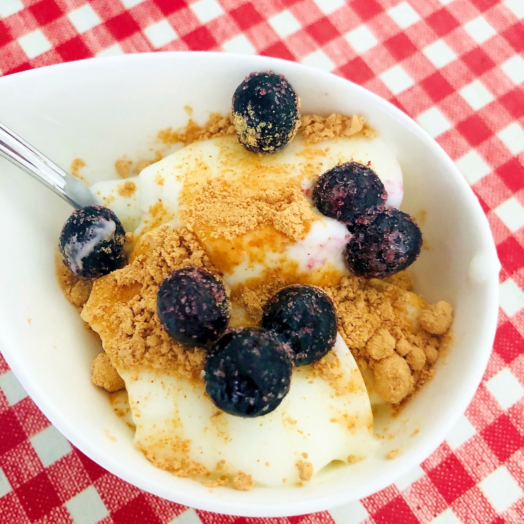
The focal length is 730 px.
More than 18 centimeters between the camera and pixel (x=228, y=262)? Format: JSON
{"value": false}

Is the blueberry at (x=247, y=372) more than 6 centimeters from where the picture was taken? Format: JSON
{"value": true}

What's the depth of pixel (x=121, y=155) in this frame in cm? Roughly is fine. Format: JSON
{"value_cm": 15}

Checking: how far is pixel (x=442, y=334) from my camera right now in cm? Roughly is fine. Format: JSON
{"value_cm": 14}

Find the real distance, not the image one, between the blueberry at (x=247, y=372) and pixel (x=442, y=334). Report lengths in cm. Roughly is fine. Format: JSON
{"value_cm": 4}

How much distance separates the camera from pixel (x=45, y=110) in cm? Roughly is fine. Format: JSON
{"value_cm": 14}

